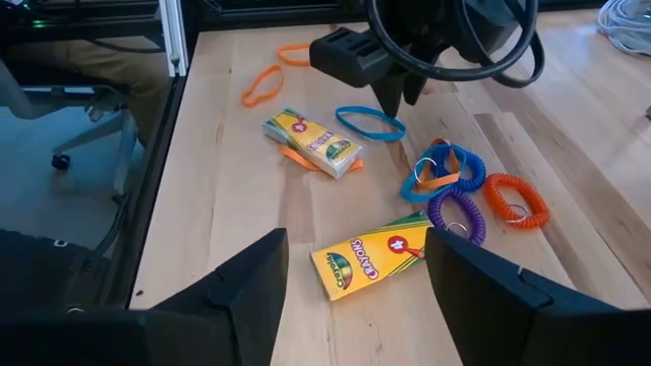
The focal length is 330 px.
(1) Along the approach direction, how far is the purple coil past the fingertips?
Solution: About 15.1 cm.
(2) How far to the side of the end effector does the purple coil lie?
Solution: It's 10.2 cm to the right.
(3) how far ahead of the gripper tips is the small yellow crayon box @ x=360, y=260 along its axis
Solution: About 10.4 cm along the axis.
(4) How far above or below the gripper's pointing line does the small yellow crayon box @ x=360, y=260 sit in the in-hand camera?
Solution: Roughly 7.9 cm down.
